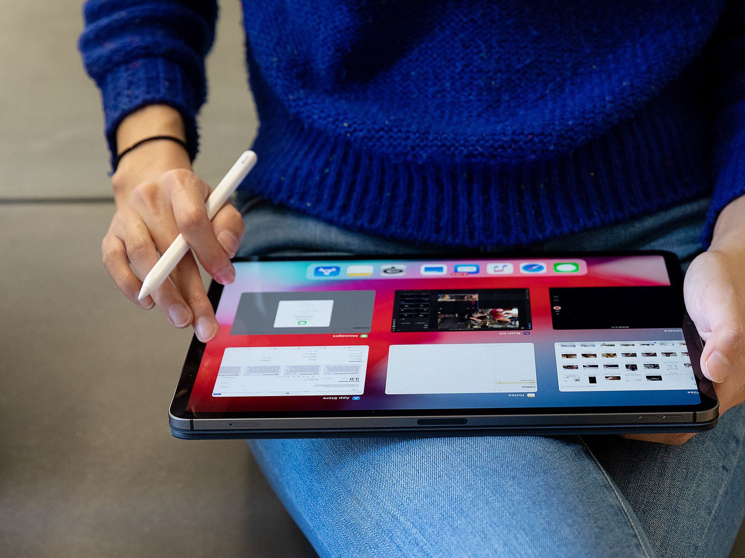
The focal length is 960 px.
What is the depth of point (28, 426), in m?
0.700
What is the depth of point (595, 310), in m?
0.548
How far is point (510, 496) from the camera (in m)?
0.483
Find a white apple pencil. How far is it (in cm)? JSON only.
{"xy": [211, 208], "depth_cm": 54.2}
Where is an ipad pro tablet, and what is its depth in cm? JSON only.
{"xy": [446, 348], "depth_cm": 52.6}
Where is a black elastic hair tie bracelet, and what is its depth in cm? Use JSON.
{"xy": [148, 141], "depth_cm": 60.0}
